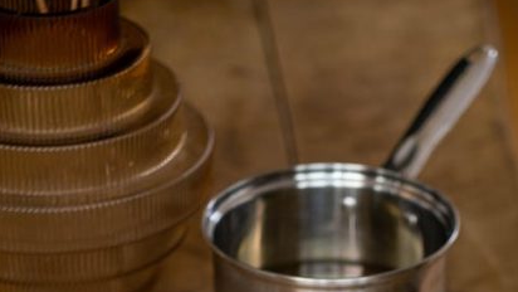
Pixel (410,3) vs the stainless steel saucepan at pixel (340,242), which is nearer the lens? stainless steel saucepan at pixel (340,242)
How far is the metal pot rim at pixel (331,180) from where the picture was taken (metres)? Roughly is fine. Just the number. 1.9
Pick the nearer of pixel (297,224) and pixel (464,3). pixel (297,224)
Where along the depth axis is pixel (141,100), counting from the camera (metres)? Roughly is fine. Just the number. 1.8
